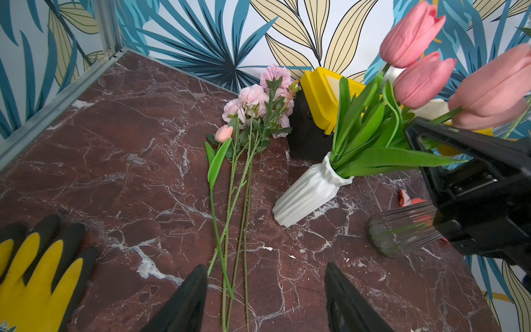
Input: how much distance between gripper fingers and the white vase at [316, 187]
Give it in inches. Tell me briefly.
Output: The separation between the fingertips and the white vase at [316, 187] measures 8.5 inches.
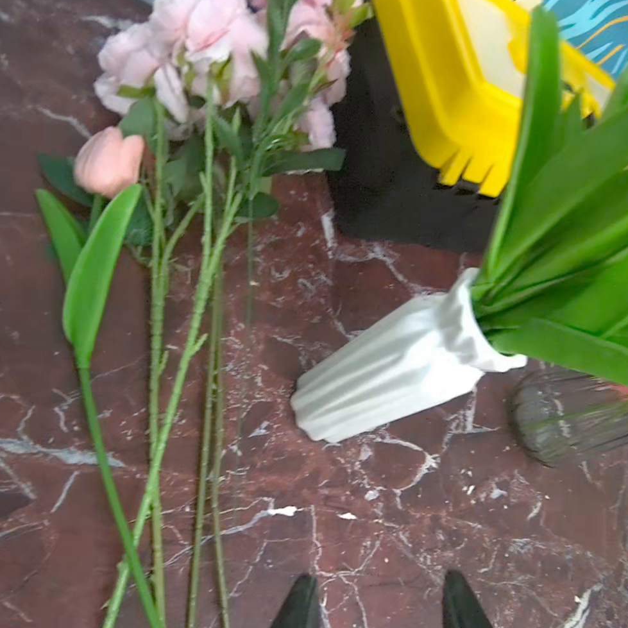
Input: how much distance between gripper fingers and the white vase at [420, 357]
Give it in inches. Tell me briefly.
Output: The separation between the fingertips and the white vase at [420, 357] measures 5.7 inches.
